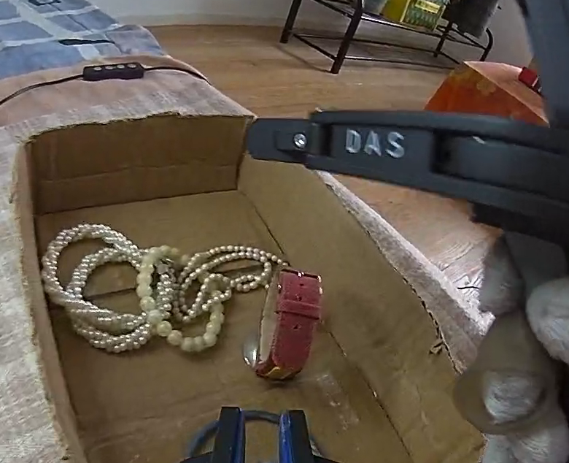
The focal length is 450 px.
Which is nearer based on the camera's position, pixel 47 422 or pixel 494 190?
pixel 494 190

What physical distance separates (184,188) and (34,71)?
0.280 meters

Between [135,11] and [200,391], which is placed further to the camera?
[135,11]

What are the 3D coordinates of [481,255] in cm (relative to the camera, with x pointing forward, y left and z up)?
(105.4, -49.2, -4.7)

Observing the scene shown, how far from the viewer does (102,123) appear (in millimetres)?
262

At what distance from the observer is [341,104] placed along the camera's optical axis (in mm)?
1475

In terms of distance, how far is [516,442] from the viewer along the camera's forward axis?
0.384 feet

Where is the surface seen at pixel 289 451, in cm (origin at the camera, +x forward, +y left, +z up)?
(9.3, -0.2, -4.9)

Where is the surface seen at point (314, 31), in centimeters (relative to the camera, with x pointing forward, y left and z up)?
(210.0, -15.6, 101.0)

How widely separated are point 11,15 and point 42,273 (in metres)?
0.685

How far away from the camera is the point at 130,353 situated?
21.5 centimetres

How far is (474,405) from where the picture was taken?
122 mm

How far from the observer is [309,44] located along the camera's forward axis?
5.827ft

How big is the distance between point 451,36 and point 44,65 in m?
2.531

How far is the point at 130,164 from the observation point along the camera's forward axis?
0.287 metres

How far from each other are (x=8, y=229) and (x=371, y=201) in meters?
0.892

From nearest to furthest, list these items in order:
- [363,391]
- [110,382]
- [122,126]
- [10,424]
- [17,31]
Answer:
1. [10,424]
2. [110,382]
3. [363,391]
4. [122,126]
5. [17,31]

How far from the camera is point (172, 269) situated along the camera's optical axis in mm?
252

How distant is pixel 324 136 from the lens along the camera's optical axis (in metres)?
0.127

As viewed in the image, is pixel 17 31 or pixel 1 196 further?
pixel 17 31

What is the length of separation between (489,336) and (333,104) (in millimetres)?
1410

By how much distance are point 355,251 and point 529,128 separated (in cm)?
17.7

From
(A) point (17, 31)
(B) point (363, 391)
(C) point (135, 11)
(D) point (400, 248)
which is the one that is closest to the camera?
(B) point (363, 391)
